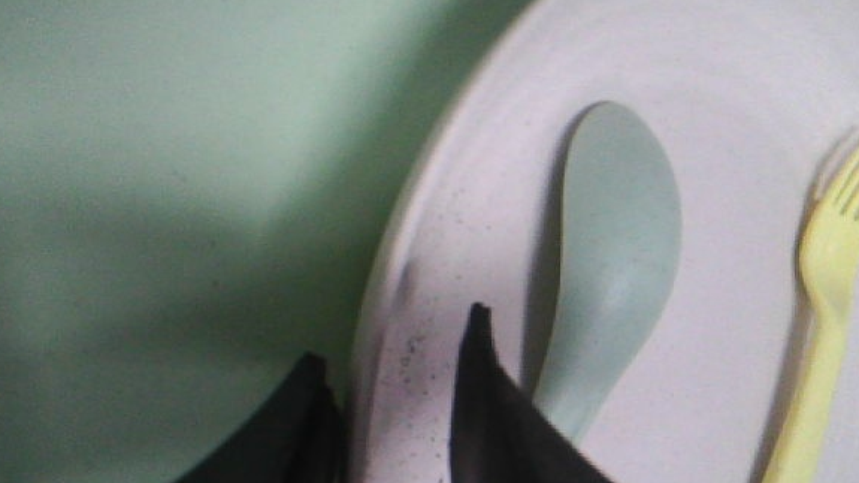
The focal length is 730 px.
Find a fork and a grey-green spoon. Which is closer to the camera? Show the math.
Fork: at (844, 213), depth ≈ 22.5 cm
Grey-green spoon: at (622, 198), depth ≈ 16.3 cm
Depths: 16.3 < 22.5
Closer: grey-green spoon
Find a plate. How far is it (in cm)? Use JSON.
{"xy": [737, 33], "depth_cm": 18.7}
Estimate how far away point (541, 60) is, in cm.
15.8
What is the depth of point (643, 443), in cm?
18.9
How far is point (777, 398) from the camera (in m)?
0.220
